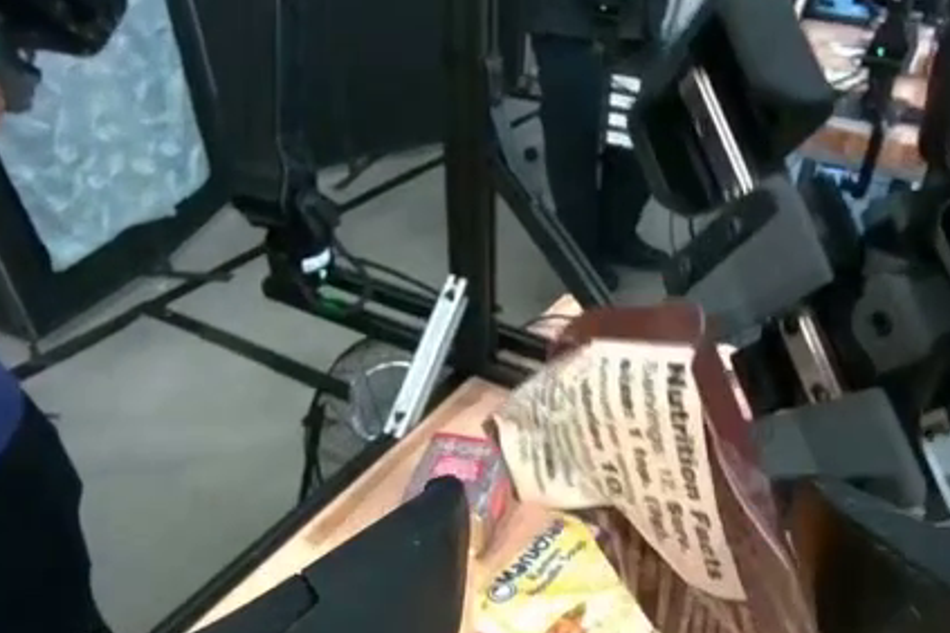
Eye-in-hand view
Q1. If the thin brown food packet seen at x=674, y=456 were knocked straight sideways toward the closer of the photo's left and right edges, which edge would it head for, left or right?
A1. Right.

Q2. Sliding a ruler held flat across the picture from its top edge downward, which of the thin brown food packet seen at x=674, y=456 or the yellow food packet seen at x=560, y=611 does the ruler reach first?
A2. The thin brown food packet.

